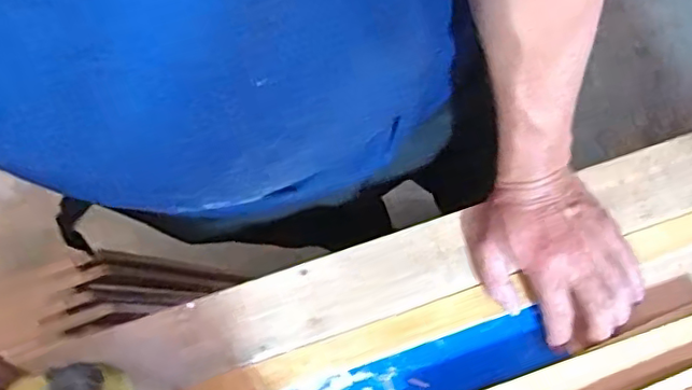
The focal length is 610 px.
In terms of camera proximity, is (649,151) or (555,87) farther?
(649,151)

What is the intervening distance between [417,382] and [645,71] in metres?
1.193

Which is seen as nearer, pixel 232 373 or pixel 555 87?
pixel 555 87

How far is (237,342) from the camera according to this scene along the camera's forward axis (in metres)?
0.508

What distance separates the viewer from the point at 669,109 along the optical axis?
4.273 ft

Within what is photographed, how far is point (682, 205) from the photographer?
47.1 cm

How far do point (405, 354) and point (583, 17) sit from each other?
29.6cm

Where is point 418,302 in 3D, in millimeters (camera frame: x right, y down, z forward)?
(61, 89, 496)

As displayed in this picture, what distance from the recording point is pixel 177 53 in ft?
0.830

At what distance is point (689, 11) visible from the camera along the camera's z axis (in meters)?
1.577

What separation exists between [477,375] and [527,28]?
0.275m

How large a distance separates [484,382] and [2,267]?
150.8 centimetres

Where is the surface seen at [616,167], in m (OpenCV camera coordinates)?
(0.227, -0.024, 0.479)

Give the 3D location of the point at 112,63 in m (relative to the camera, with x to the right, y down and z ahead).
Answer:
(-0.083, -0.048, 0.246)

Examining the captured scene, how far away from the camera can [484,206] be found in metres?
0.487

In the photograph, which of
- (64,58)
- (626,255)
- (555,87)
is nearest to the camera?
(64,58)

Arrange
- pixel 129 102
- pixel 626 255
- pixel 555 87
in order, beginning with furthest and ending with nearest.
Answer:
1. pixel 626 255
2. pixel 555 87
3. pixel 129 102

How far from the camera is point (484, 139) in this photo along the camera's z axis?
0.641m

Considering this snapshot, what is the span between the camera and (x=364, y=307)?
506mm

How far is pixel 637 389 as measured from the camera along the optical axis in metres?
0.424

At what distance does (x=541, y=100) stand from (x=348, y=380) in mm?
271

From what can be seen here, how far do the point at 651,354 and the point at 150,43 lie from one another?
15.63 inches

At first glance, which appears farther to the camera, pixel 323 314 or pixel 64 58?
pixel 323 314
